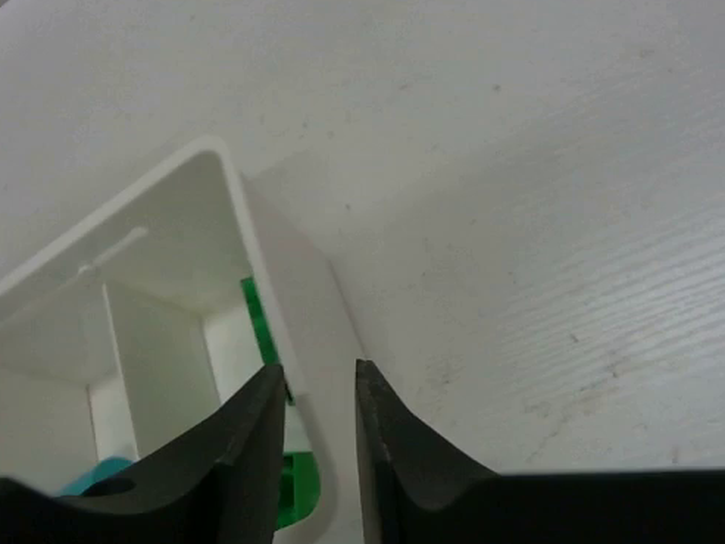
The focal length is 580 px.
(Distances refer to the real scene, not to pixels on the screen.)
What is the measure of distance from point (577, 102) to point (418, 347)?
0.406 ft

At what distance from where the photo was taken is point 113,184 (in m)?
0.370

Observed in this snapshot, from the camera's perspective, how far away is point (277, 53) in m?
0.339

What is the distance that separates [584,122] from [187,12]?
0.275 metres

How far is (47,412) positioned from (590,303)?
0.878 feet

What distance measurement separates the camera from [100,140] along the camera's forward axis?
390mm

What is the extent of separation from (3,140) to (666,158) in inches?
18.05

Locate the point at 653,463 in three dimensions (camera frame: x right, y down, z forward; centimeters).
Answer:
(10.0, 6.6, 20.0)

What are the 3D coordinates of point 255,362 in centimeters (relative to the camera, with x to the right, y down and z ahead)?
(-5.1, 4.3, 27.5)

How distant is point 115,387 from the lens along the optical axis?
313 millimetres

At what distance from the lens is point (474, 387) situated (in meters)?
0.234

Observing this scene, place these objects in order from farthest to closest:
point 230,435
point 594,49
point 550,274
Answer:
point 594,49, point 550,274, point 230,435

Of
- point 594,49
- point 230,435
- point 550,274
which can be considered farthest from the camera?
point 594,49

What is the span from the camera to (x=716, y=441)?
195 millimetres

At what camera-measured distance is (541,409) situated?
221mm

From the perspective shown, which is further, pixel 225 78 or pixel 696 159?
pixel 225 78

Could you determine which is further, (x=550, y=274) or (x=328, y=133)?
(x=328, y=133)

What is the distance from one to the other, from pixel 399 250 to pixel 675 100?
125mm

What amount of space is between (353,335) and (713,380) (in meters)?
0.137

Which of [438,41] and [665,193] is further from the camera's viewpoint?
[438,41]

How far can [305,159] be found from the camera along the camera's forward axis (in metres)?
0.307

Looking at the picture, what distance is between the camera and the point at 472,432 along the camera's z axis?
22.9 centimetres

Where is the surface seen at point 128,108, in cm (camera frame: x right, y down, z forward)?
(-15.7, -11.0, 38.7)
